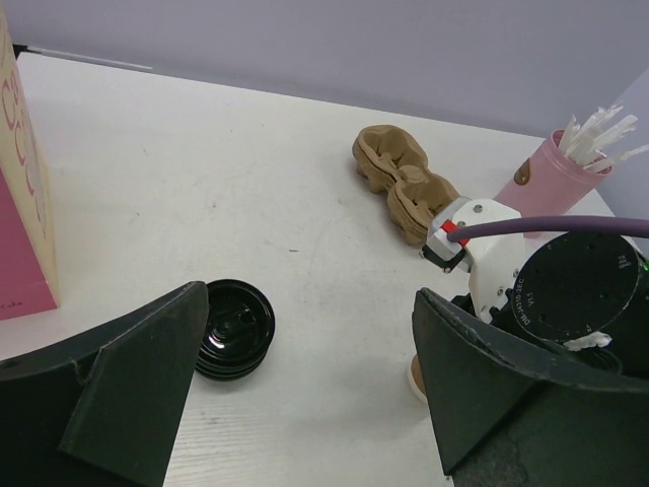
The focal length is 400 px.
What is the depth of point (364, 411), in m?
0.435
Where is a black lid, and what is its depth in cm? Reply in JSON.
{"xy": [239, 330], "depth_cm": 40.5}
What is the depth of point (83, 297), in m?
0.418
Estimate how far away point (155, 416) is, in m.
0.106
